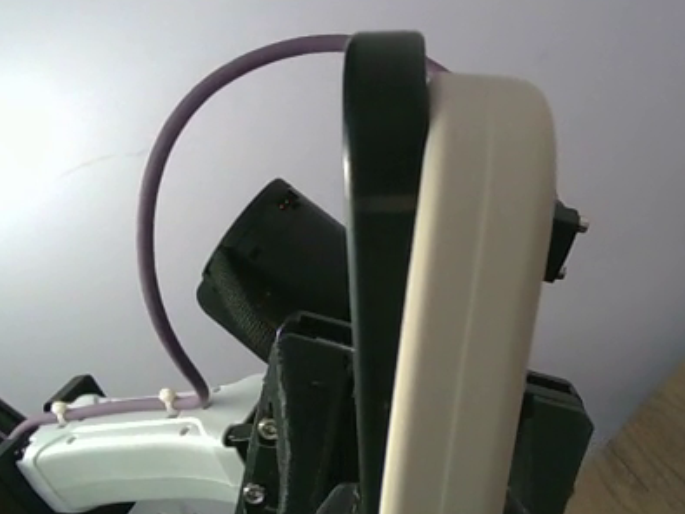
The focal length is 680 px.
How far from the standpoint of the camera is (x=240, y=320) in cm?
29.9

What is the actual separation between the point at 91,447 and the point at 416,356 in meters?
0.393

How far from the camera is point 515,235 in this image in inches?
2.43

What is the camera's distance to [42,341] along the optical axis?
0.788m

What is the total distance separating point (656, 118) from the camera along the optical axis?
67.7 cm

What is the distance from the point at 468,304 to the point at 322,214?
234 millimetres

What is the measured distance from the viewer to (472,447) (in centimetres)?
6.5

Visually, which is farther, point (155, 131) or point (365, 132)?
point (155, 131)

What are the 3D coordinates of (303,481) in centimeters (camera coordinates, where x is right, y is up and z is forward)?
(-0.9, -5.3, 16.0)

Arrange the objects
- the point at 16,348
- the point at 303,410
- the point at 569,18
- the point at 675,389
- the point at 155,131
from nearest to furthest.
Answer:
the point at 303,410 → the point at 675,389 → the point at 569,18 → the point at 155,131 → the point at 16,348

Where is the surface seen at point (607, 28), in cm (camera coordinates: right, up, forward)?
(26.8, 23.2, 66.8)

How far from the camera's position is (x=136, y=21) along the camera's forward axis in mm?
712

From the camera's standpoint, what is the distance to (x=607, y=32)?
66.9 cm

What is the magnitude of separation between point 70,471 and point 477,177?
42.6cm

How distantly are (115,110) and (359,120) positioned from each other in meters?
0.715

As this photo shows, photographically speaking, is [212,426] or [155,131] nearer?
[212,426]

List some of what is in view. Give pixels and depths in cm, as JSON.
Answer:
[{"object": "phone case", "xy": [458, 384], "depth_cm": 6.4}]

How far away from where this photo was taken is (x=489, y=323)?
63 mm
